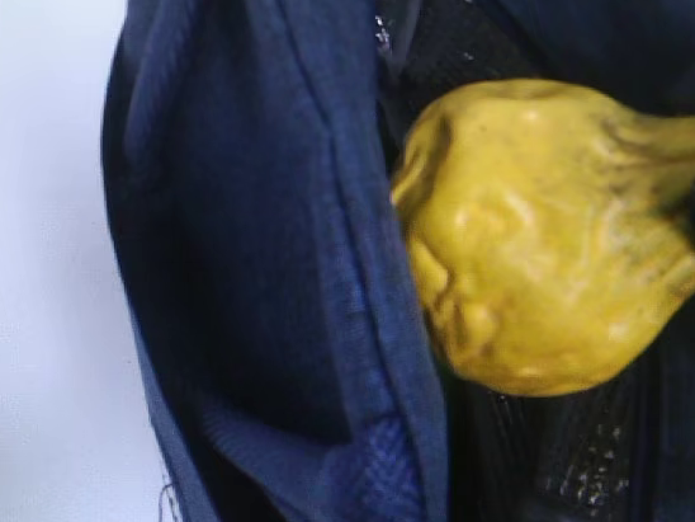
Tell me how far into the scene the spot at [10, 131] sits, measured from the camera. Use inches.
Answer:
12.6in
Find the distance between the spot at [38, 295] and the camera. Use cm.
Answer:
31.3cm
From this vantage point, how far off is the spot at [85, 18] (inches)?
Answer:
12.9in
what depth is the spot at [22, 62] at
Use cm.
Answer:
32.3cm
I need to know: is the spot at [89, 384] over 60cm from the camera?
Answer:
No
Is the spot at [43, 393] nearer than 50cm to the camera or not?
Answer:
Yes
